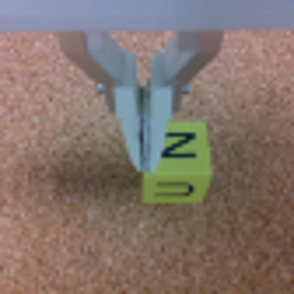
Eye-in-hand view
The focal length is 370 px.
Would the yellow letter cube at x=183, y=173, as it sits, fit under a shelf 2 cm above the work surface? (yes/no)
No.
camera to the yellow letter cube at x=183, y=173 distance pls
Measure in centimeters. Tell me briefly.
It's about 18.7 cm away.
